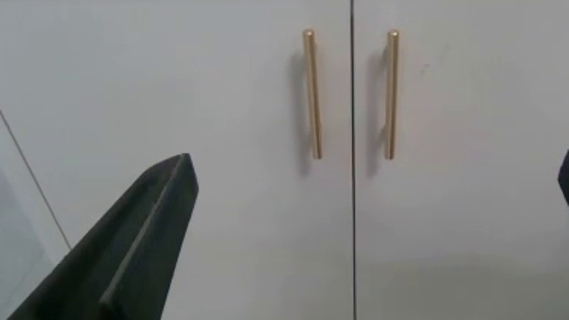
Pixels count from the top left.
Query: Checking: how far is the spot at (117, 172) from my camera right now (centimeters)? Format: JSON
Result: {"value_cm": 63.3}
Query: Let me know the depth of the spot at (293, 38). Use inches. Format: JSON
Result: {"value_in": 19.7}
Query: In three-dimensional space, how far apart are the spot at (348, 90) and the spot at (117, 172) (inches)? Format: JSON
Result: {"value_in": 12.0}
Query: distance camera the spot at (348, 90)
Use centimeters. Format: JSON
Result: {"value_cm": 52.7}
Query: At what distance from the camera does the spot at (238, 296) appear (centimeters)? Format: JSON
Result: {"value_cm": 75.1}
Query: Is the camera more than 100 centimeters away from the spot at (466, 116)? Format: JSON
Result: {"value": false}
